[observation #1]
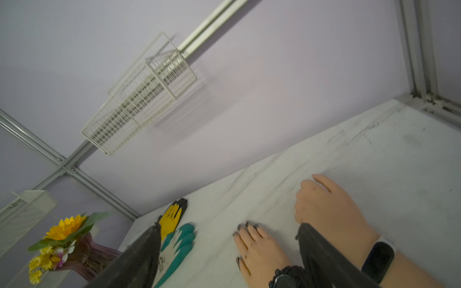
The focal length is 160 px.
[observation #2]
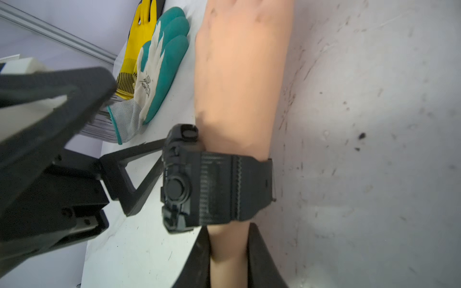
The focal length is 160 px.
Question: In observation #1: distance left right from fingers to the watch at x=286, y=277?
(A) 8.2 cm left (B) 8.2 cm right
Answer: (B)

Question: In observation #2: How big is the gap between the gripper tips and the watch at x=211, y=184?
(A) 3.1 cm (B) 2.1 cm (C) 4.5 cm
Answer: (C)

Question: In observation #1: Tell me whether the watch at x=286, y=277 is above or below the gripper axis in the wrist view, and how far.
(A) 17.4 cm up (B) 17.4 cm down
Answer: (B)

